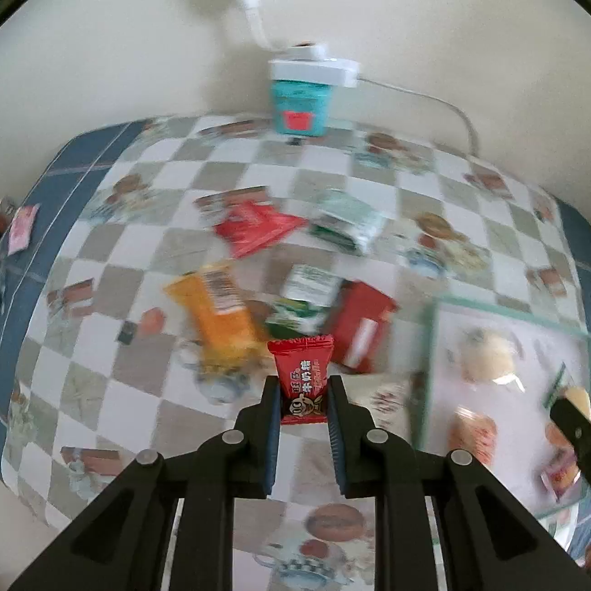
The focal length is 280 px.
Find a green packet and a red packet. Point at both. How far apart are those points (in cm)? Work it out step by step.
Green packet: pixel (345, 220), depth ≈ 26.8 cm
Red packet: pixel (302, 360), depth ≈ 11.8 cm
Gap across the image ≈ 12.1 cm
Depth gap = 26.8 - 11.8 = 15.0 cm
Straight-line distance = sqrt(gap across the image^2 + depth gap^2) = sqrt(12.1^2 + 15.0^2) = 19.3 cm
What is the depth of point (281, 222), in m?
0.249
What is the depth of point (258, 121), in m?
0.379
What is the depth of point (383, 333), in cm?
25.6
